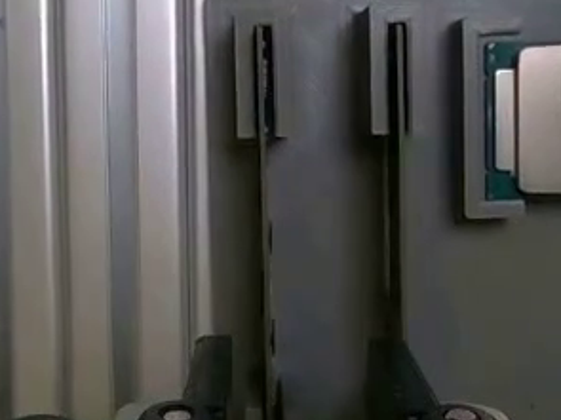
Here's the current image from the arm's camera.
Is the spot at pixel (160, 170) less than 500 millimetres away from where the picture was taken?
A. Yes
B. No
A.

Let me know the depth of the spot at pixel (73, 187).
A. 232 millimetres
B. 130 millimetres
C. 73 millimetres
A.

How far does the camera sit from the spot at pixel (170, 126)?
A. 115 millimetres
B. 230 millimetres
B.

Along the viewing direction, how far away is the spot at pixel (206, 101)?
A. 228 millimetres
B. 499 millimetres
C. 1092 millimetres
A.

Tell me the distance from the viewpoint to the spot at pixel (196, 38).
A. 549 millimetres
B. 227 millimetres
C. 853 millimetres
D. 353 millimetres
B.

depth of the spot at pixel (290, 303)
A. 392 millimetres
B. 232 millimetres
B.

how far is the spot at pixel (170, 126) from the spot at pixel (160, 170) in real life
14 millimetres

Report the depth value at the spot at pixel (4, 192).
A. 113 millimetres
B. 27 millimetres
C. 55 millimetres
D. 232 millimetres
D.

